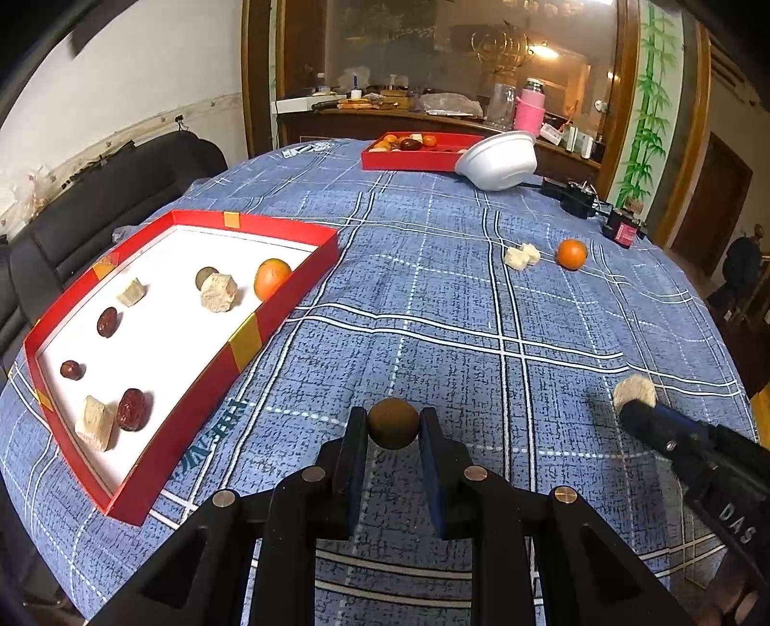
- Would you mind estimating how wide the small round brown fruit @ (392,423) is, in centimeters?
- 2.0 cm
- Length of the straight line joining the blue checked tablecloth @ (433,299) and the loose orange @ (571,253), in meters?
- 0.178 m
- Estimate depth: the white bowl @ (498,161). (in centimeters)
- 34.5 cm
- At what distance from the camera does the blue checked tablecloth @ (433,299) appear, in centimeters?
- 22.2 cm
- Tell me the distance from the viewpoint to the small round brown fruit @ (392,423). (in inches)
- 4.3 in
